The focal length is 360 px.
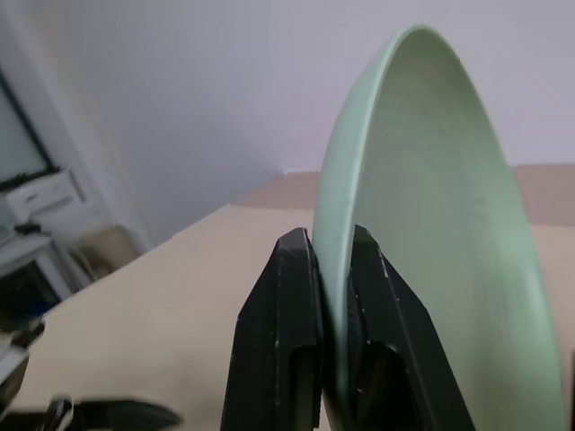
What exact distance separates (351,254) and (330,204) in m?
0.011

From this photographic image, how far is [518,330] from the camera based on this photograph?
0.183 metres

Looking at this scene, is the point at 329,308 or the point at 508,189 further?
the point at 508,189

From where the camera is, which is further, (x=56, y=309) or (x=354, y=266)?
(x=56, y=309)

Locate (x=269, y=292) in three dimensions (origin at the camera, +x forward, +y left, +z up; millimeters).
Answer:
(66, 3, -14)

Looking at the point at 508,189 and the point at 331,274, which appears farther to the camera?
the point at 508,189

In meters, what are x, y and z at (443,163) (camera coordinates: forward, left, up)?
(0.169, -0.077, 0.024)

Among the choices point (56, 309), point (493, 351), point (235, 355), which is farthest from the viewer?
point (56, 309)

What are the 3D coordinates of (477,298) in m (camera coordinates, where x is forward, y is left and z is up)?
(0.182, -0.100, -0.043)

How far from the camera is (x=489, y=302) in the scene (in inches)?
7.26

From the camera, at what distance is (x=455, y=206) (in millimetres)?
179

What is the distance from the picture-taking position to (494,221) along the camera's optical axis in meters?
0.194

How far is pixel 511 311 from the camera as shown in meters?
0.187

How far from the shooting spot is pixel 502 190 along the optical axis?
193mm

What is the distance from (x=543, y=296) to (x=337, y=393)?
0.188 m

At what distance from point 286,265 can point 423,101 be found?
11.1cm

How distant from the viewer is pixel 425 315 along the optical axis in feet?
0.206

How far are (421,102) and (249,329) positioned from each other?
4.90 inches

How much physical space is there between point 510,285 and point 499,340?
3.2 cm

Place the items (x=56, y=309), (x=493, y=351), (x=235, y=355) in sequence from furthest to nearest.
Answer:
(x=56, y=309)
(x=493, y=351)
(x=235, y=355)

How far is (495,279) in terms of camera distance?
0.622 ft

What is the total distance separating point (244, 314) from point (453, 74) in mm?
139

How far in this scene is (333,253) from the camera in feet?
0.228
